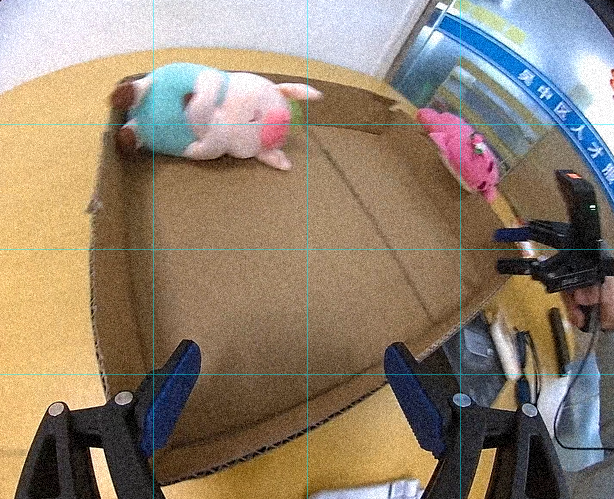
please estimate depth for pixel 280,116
about 0.254 m
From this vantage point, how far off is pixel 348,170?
about 0.364 m
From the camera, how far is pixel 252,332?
about 0.198 m
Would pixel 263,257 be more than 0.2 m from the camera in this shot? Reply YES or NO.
YES
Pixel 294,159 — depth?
about 0.334 m
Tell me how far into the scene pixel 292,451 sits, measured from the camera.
about 0.161 m
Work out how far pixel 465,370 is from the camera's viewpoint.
about 0.206 m
